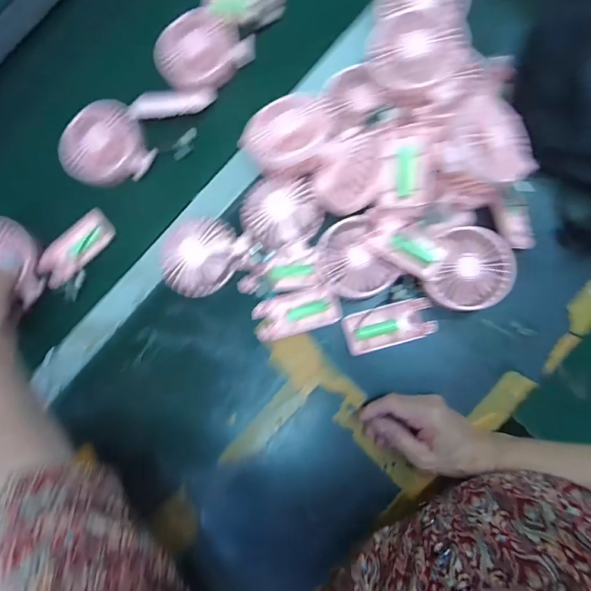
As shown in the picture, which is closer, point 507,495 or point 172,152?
point 507,495

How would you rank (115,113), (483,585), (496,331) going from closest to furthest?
(483,585)
(496,331)
(115,113)

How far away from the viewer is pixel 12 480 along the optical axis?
28.4 centimetres

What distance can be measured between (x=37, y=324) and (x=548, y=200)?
2.055 feet

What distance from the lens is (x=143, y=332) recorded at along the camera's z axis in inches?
17.78

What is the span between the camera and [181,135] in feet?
1.52

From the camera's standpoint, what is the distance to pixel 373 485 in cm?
40.0

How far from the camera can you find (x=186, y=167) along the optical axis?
478mm

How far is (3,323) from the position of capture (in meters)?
0.39

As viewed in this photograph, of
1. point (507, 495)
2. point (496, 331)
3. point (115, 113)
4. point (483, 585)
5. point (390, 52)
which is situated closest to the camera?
point (483, 585)

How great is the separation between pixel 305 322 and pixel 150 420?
0.732 ft

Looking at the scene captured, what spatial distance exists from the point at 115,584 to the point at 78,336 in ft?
0.96

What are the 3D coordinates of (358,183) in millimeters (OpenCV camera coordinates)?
(65, -115, 375)

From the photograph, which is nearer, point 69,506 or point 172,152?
point 69,506

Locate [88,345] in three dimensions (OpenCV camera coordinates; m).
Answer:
(-0.258, 0.062, 0.454)

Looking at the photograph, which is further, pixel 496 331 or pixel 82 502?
pixel 496 331

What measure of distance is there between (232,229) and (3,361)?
0.903ft

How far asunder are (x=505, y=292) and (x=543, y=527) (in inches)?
8.30

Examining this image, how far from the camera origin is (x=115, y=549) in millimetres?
274

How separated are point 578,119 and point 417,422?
34.7 cm

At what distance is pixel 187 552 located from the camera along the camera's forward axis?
1.395 feet

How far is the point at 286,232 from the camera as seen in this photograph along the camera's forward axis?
0.41 m

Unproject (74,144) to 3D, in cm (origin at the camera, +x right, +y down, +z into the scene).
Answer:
(-27.0, -18.4, 44.5)
